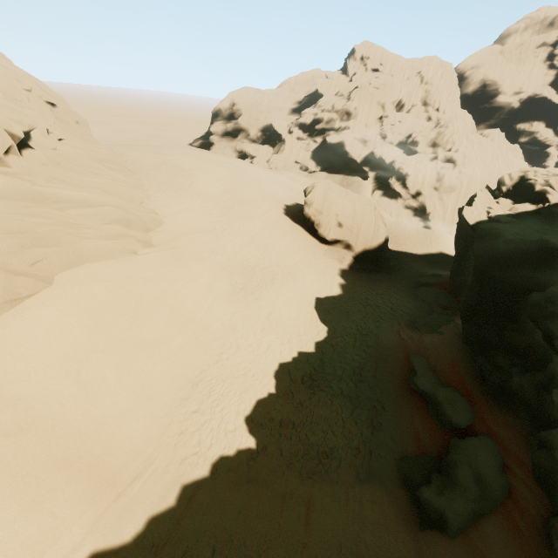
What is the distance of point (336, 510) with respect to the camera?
8969 millimetres

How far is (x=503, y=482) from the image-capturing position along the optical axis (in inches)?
355

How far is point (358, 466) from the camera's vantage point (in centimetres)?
1070

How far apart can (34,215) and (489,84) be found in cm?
9501

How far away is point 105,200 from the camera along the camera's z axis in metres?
15.2

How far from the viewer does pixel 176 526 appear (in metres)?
7.53

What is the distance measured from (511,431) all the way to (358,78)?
2973 inches

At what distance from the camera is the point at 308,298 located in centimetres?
1919

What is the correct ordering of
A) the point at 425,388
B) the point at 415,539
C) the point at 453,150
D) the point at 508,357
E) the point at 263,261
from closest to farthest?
the point at 415,539 < the point at 508,357 < the point at 425,388 < the point at 263,261 < the point at 453,150

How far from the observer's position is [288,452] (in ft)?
34.8

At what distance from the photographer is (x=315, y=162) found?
192ft

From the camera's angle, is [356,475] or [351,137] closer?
[356,475]

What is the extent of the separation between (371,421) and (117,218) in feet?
52.9

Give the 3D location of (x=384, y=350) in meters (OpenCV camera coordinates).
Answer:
(6.08, 4.13, 16.02)

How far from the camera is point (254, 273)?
19.1m

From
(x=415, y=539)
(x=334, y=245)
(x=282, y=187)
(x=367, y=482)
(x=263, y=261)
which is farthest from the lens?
(x=282, y=187)

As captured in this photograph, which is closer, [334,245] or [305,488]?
[305,488]

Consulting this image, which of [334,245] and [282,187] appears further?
[282,187]

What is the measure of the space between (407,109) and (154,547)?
75.7 meters

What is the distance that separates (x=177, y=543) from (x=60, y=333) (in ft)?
23.8

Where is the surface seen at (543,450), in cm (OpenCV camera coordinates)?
(671, 434, 707)

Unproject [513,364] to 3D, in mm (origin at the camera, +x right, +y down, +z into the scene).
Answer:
(9341, 3427, 11133)

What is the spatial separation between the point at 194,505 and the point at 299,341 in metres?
9.14
